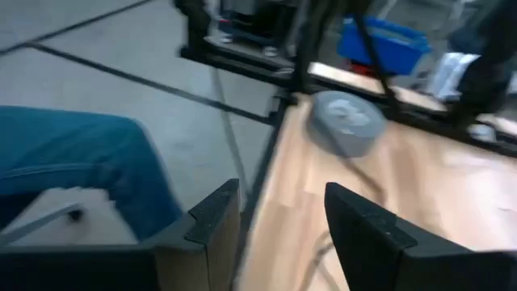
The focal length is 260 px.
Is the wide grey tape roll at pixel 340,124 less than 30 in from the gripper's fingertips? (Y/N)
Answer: Y
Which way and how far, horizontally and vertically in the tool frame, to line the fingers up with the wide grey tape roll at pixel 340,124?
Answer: right by 4.9 in and down by 2.4 in
